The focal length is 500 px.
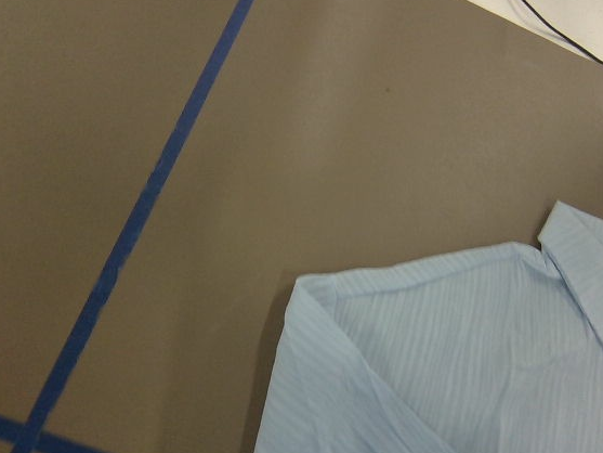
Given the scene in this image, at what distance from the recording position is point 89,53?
0.30m

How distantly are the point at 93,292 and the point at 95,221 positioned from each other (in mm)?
38

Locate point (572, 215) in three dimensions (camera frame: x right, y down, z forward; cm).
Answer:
(19.2, -0.8, 35.2)

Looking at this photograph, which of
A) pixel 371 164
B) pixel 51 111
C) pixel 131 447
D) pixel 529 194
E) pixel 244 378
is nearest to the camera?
pixel 131 447

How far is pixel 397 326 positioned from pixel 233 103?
6.66 inches

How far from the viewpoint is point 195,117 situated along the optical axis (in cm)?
30.8

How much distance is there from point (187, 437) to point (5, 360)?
0.09m

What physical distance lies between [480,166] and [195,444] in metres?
0.25

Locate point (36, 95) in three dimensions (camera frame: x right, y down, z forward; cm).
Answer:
(-14.9, -7.3, 28.9)

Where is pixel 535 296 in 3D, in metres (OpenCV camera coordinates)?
(0.152, 0.045, 0.321)

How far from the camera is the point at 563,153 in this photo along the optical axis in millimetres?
370

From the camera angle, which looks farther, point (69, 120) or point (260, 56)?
point (260, 56)

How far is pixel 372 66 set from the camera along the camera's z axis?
1.162 ft

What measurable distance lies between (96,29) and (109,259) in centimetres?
14.6

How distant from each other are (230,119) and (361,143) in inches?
3.36

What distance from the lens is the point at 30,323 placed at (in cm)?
24.8

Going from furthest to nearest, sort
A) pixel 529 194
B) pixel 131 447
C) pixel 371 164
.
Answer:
pixel 529 194 → pixel 371 164 → pixel 131 447

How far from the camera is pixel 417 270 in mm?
308

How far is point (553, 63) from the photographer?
40.0 centimetres

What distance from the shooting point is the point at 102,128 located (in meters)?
0.29

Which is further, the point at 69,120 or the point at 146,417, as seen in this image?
the point at 69,120

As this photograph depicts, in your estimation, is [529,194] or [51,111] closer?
[51,111]

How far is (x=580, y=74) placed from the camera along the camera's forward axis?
404 mm
